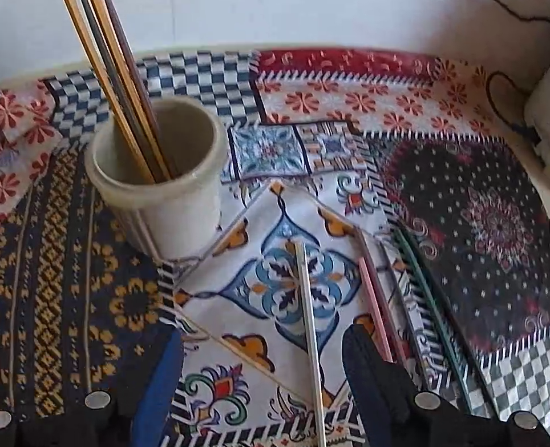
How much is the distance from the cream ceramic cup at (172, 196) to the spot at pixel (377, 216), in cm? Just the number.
19.6
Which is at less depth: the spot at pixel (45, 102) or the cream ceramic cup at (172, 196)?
cream ceramic cup at (172, 196)
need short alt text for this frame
Cup and colored sticks on patterned cloth
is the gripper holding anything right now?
No, nothing
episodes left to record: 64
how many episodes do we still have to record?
There are 64 episodes left to record.
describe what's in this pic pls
A cream cup with a few thin sticks in it stands on a patchwork-patterned cloth, with more sticks in various colors lying to its right and dark gripper fingers at the bottom edge.
